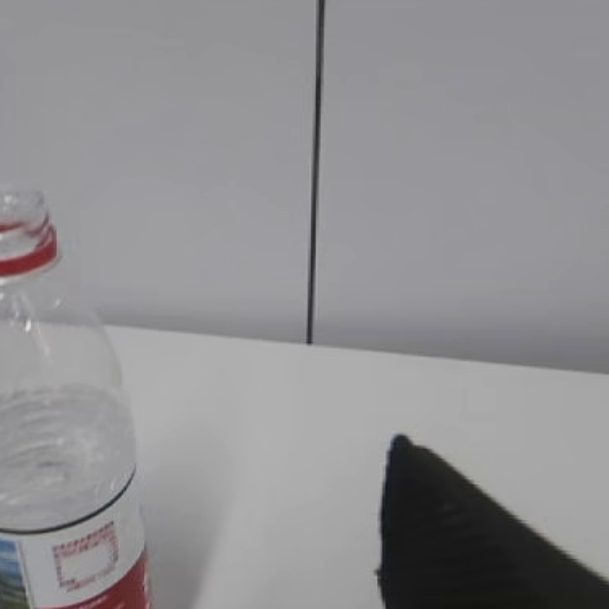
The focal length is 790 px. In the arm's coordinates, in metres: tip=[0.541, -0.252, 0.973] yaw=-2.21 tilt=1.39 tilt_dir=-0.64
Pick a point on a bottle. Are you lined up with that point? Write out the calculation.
Bottle: at (57, 504)
Where the gripper would land if lowered straight down: below the picture
Offset right in the picture ≈ -0.037 m
Offset up in the picture ≈ 0.092 m
Picture right, in the arm's axes = (cos(yaw), sin(yaw)) = (cos(-2.21), sin(-2.21)) = (-0.597, -0.803)
Picture up, in the arm's axes = (-sin(yaw), cos(yaw)) = (0.803, -0.597)
Move = offset right × picture right + offset up × picture up = -0.037 × (-0.597, -0.803) + 0.092 × (0.803, -0.597) = (0.096, -0.025) m
New position = tip + move = (0.541, -0.252) + (0.096, -0.025) = (0.637, -0.277) m
Distance to move = √(0.096² + (-0.025)²) = 0.099 m
Lined up (within 0.02 m)? 0.099 ≥ 0.02, so no
